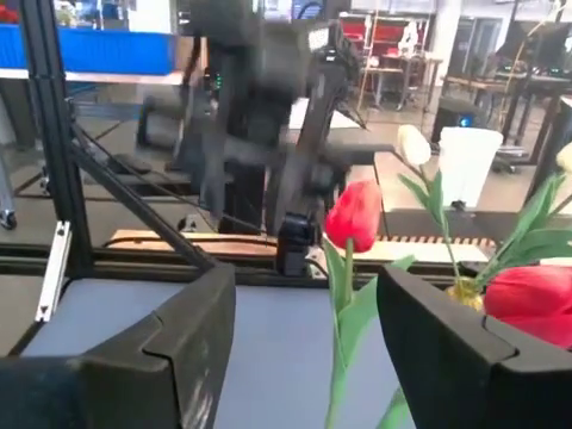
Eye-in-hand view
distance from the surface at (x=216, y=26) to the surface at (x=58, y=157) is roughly 36 cm
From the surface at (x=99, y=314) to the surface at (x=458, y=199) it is 323 cm.
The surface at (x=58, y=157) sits 55 cm from the camera.
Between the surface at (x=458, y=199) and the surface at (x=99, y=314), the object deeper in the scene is the surface at (x=458, y=199).
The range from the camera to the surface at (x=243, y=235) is 81 cm.
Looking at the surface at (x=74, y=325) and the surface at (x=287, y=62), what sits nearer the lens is the surface at (x=287, y=62).
